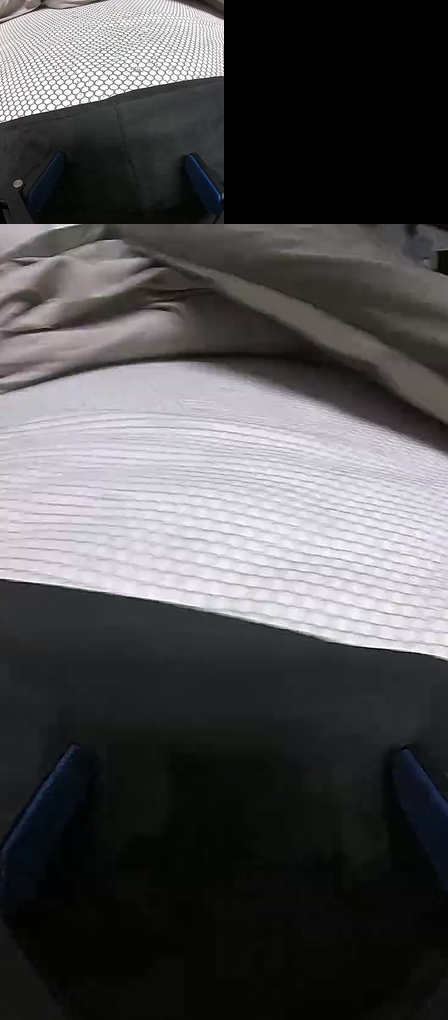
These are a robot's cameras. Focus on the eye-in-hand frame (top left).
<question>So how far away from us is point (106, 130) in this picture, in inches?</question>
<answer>Somewhere near 5.1 in.</answer>
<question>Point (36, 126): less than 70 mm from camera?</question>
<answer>no</answer>
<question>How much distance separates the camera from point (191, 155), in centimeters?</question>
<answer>Point (191, 155) sits about 9.9 cm away.</answer>
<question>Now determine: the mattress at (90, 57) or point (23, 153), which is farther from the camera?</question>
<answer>Looks like the mattress at (90, 57).</answer>
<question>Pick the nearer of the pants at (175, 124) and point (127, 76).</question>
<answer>Should be the pants at (175, 124).</answer>
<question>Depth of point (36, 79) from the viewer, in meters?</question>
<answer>That's 0.162 m.</answer>
